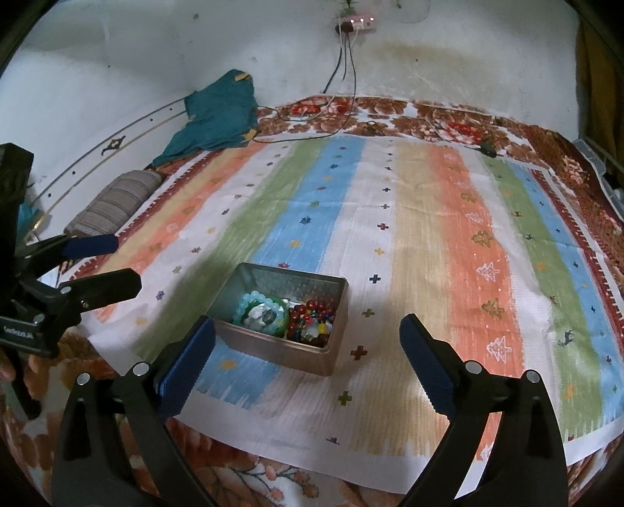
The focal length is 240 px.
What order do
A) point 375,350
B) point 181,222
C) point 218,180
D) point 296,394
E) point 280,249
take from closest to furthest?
point 296,394 → point 375,350 → point 280,249 → point 181,222 → point 218,180

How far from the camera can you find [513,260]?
308 millimetres

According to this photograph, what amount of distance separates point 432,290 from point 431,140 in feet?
2.045

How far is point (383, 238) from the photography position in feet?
1.266

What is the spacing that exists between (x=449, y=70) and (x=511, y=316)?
99.3 centimetres

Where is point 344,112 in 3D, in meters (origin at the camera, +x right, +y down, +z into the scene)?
(0.141, -0.604, 0.884)

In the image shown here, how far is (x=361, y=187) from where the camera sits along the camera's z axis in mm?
500

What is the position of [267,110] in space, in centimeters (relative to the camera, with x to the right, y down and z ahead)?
(-21.1, -69.9, 100.0)

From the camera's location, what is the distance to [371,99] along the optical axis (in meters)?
0.861

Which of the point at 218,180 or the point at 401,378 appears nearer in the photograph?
the point at 401,378

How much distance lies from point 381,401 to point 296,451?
0.100 meters

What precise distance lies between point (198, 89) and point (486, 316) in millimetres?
1587

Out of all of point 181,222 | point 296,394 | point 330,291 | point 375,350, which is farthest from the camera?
point 181,222

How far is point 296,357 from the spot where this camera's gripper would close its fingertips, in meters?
0.115

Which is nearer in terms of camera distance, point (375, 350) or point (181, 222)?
point (375, 350)

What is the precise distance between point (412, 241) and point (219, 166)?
63.6 centimetres

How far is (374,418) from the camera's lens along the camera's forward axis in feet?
0.615

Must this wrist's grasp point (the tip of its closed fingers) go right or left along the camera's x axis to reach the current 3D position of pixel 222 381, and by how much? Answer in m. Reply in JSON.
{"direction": "left", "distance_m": 0.100}

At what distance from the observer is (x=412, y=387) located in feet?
0.683

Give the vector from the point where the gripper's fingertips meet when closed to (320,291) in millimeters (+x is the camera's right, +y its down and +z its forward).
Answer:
(10, 7, 159)

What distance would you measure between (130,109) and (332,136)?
0.969m

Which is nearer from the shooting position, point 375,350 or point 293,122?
point 375,350

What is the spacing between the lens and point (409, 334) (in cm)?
10.0

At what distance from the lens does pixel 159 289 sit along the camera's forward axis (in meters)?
0.357

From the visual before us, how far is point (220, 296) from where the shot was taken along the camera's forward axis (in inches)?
10.51

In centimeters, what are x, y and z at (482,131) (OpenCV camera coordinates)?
(64.8, -46.9, 64.7)

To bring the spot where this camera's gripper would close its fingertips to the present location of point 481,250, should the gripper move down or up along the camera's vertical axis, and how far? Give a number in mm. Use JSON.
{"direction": "up", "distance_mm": 45}
